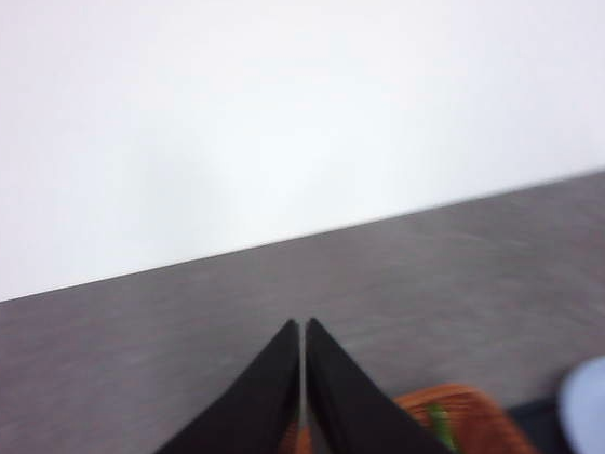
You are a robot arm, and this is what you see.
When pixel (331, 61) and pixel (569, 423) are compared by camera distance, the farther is pixel (331, 61).
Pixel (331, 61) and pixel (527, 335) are 42.7 cm apart.
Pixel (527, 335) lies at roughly 60.7 cm from the camera.
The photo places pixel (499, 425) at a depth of 44.2 cm.
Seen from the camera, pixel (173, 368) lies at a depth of 59.0 cm.
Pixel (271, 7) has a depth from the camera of 58.8 cm.
